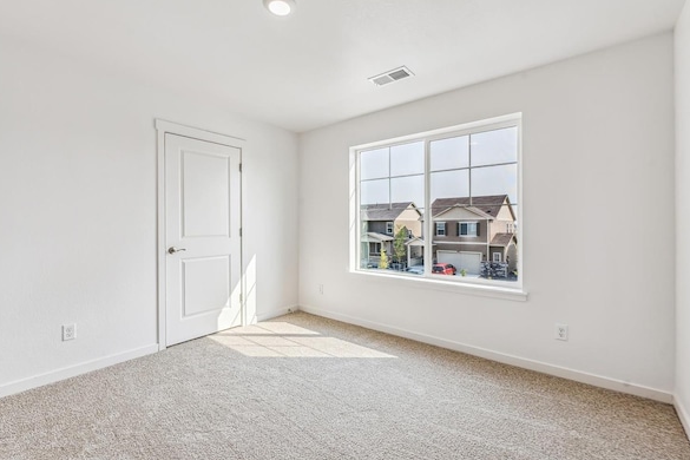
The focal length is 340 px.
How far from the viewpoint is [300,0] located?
1.93 meters

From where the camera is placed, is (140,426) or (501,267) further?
(501,267)

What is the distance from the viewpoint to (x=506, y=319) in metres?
2.88

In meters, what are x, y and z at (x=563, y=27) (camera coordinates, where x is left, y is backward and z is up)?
(-1.41, -2.20, 1.31)

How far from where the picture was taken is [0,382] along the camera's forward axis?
2.28 meters

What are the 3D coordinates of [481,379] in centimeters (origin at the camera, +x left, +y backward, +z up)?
(-105, -258, -114)

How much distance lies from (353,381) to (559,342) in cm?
162

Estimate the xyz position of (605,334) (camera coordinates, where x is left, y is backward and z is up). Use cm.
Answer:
(-187, -243, -75)

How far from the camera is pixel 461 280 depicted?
3.26 metres

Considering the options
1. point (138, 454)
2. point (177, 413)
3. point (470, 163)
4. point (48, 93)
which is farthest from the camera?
point (470, 163)

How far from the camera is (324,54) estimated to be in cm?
253

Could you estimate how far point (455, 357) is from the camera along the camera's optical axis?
299 centimetres

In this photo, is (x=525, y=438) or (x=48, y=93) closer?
(x=525, y=438)

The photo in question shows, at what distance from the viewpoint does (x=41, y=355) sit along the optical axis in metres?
2.46

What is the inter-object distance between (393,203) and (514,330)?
1.77 meters

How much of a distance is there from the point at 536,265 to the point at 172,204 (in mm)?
3310

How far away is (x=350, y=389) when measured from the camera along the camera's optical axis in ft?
7.96

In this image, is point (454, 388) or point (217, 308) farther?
point (217, 308)

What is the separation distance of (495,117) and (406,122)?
912 millimetres

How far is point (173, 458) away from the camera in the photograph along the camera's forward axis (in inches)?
67.0

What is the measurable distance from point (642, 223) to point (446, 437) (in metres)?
1.92

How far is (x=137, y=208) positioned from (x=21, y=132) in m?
0.91

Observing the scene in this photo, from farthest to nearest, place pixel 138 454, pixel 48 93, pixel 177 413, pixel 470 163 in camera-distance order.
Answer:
pixel 470 163
pixel 48 93
pixel 177 413
pixel 138 454
